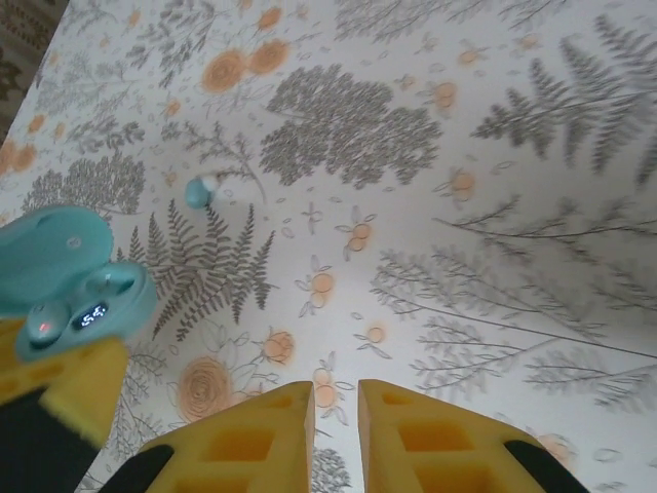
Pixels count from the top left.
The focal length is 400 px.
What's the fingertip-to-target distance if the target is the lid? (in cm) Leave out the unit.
15.5
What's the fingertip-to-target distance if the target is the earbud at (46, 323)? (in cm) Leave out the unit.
13.7
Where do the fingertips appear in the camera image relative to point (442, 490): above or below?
above
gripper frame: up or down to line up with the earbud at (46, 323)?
down
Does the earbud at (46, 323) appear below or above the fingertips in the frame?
above
